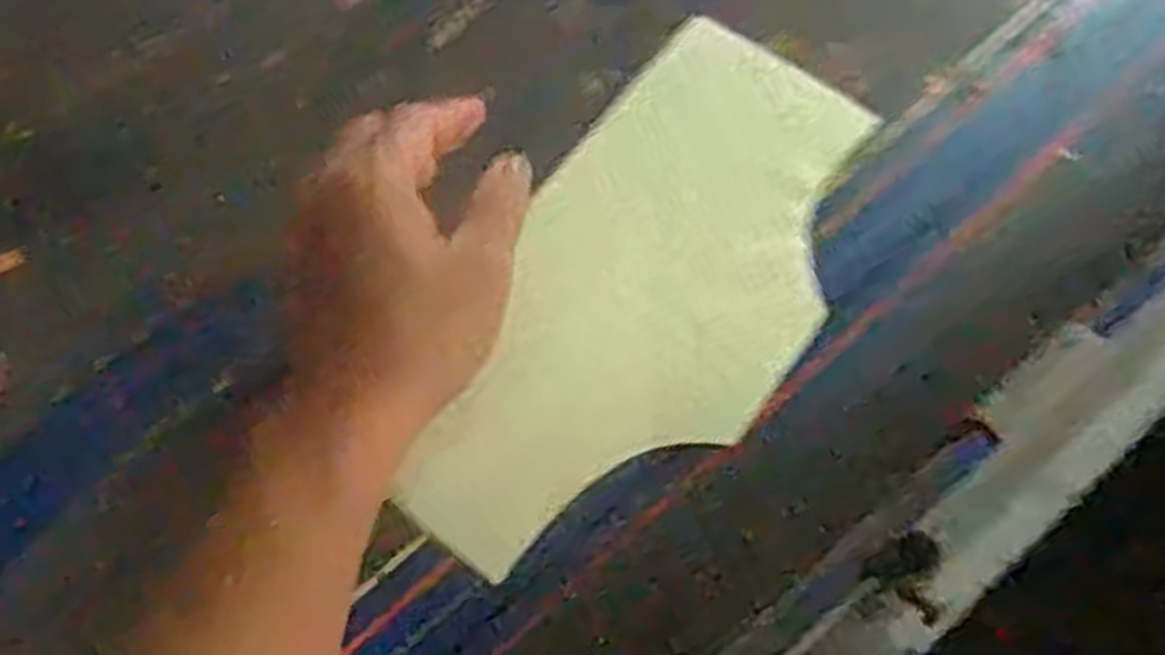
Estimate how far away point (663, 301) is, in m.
0.574
